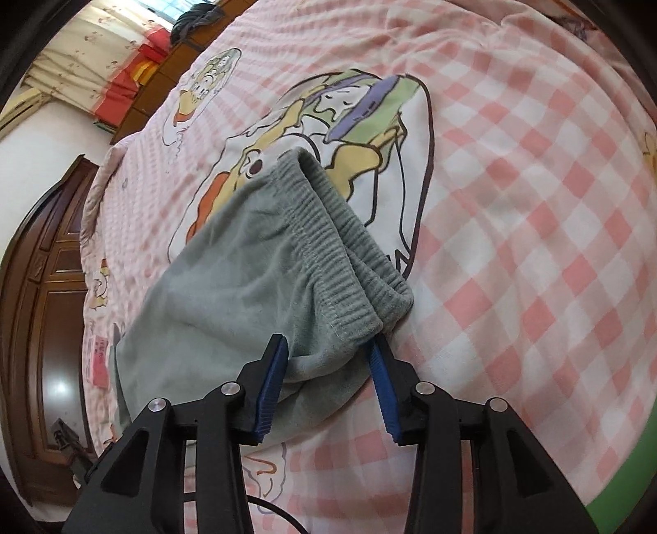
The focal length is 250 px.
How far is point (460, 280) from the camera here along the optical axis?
97 millimetres

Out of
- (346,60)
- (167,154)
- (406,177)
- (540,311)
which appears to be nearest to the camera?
(540,311)

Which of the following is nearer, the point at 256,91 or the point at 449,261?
the point at 449,261

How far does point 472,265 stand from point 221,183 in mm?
258

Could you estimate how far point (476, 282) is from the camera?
9.3 centimetres

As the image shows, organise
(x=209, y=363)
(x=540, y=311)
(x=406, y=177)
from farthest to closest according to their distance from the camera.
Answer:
1. (x=209, y=363)
2. (x=406, y=177)
3. (x=540, y=311)

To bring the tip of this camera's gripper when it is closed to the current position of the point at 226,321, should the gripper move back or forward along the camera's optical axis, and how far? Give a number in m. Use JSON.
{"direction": "forward", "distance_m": 0.027}

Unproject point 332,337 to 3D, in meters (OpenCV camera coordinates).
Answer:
(0.001, 0.028, 0.112)

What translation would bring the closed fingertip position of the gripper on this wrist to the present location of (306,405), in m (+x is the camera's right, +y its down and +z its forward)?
(-0.014, 0.036, 0.000)

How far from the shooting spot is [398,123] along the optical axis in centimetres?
12.7

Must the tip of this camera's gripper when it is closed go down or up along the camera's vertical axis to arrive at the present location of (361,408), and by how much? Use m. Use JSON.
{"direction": "down", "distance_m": 0.030}

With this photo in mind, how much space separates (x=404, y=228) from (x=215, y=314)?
0.134 m

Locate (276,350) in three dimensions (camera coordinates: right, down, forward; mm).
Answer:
(-23, 32, 104)

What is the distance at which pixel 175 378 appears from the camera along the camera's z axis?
190 mm

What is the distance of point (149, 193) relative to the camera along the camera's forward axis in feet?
1.535

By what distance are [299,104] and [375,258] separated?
18.6cm

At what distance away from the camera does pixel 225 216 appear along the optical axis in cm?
17.0

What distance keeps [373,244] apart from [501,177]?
0.271 feet

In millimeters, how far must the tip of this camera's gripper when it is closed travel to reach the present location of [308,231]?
61

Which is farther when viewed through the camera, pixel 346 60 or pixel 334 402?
pixel 346 60

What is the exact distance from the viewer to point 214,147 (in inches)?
11.60

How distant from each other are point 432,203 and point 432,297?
43 millimetres

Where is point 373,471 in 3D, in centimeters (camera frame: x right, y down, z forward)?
(2.1, 9.3, 9.3)

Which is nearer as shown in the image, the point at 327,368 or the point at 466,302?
the point at 466,302

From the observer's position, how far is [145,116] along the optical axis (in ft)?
4.673

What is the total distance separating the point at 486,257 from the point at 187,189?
37.1 centimetres

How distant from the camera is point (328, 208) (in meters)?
0.140
